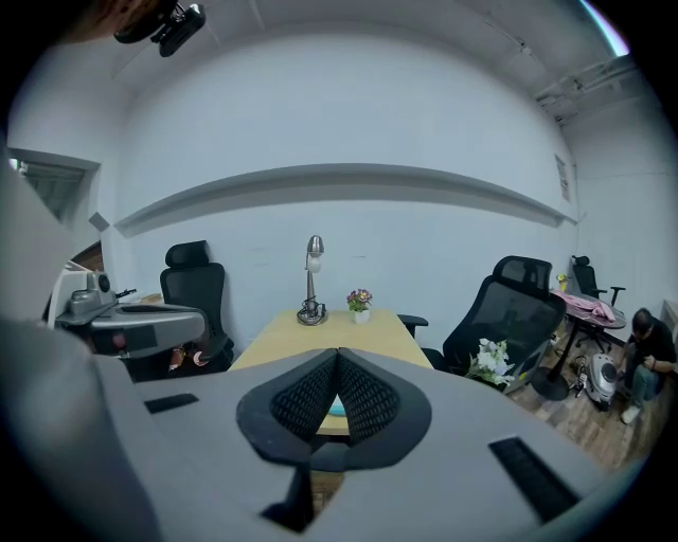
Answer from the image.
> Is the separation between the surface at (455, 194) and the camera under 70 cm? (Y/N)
N
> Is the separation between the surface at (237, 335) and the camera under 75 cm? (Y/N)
N
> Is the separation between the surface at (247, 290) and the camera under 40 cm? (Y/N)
N
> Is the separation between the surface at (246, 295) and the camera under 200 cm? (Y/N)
Y
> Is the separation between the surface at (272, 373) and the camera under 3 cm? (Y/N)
N
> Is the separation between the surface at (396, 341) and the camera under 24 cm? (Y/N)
N
